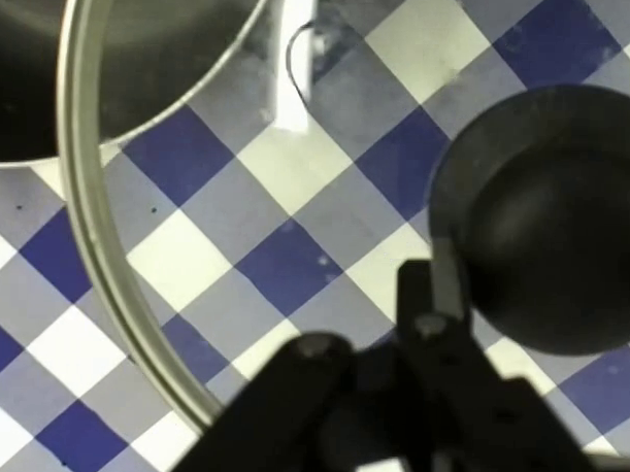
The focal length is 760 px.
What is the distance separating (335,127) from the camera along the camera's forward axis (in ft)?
1.194

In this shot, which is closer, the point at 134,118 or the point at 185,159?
the point at 134,118

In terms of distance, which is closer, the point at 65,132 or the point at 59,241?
the point at 65,132

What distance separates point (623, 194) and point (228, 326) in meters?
0.302

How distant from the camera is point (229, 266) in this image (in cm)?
40.7

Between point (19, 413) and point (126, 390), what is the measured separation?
0.070m

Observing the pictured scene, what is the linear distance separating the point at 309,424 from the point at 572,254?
0.072 metres

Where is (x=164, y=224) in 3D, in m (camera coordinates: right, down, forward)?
(-0.076, -0.007, 0.407)

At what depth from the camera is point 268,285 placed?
40.6cm

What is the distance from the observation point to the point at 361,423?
0.116 metres

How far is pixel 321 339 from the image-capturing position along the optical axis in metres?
0.121

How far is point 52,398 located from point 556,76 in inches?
13.16

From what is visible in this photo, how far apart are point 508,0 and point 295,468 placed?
0.275 meters

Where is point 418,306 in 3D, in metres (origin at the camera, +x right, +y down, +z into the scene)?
(0.019, 0.013, 0.138)

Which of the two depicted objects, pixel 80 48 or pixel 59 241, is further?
pixel 59 241

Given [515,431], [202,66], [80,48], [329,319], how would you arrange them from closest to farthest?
[515,431], [80,48], [202,66], [329,319]

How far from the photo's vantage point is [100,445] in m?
0.471

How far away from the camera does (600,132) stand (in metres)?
0.153

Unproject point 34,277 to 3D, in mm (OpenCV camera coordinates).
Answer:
(-149, 22, 437)

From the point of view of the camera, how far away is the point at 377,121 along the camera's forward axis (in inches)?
14.09

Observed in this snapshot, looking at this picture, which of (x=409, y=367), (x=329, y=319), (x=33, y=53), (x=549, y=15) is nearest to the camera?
(x=409, y=367)

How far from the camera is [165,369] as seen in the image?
226mm

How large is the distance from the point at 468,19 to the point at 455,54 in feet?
0.055
